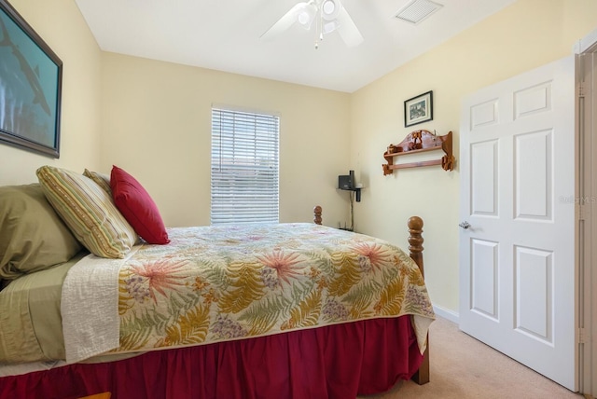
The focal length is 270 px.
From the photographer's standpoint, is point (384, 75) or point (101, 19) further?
point (384, 75)

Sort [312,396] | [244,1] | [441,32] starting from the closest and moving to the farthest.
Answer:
[312,396]
[244,1]
[441,32]

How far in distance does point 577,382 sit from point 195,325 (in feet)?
7.28

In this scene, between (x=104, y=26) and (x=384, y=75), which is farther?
(x=384, y=75)

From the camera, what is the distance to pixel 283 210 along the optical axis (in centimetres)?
362

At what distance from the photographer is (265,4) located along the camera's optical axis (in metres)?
2.12

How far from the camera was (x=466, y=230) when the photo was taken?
237 centimetres

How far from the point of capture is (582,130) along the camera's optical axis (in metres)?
1.66

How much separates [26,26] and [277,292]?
194 cm

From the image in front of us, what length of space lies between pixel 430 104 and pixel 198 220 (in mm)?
2824

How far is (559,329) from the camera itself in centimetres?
172

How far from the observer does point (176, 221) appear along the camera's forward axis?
10.2 ft

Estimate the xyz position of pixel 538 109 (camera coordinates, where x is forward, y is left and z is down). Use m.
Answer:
(1.85, -1.63, -0.61)

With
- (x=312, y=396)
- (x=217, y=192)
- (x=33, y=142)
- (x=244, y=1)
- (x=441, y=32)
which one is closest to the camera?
(x=312, y=396)

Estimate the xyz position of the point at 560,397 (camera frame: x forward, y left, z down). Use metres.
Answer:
(1.59, -1.53, 1.16)

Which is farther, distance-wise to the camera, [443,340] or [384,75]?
[384,75]

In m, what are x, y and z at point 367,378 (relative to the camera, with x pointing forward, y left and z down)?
(1.48, -0.37, 0.97)

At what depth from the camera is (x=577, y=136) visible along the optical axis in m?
1.66

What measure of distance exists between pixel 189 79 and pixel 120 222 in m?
2.34

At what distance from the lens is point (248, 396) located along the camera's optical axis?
121cm

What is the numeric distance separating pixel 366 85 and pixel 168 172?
2.78 meters

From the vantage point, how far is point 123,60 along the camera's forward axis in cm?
289

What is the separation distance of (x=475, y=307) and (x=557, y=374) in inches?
24.5
